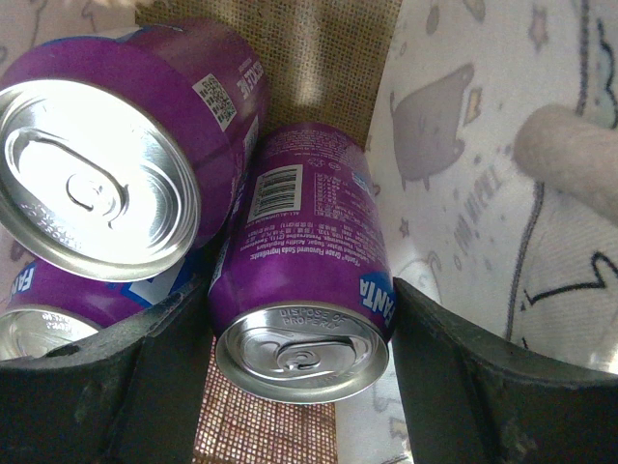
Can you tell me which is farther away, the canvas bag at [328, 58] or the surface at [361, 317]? canvas bag at [328, 58]
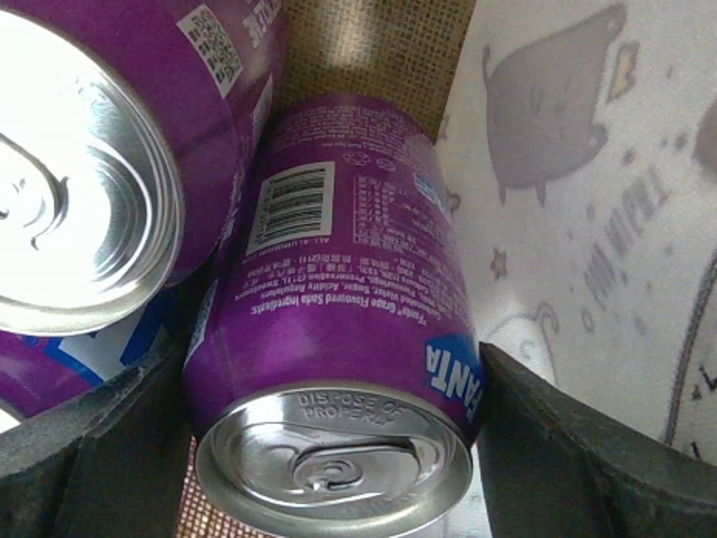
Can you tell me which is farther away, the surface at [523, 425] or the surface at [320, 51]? surface at [320, 51]
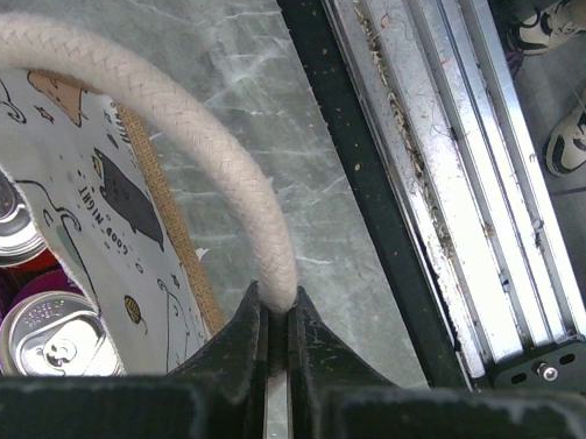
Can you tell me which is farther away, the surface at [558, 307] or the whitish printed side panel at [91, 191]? surface at [558, 307]
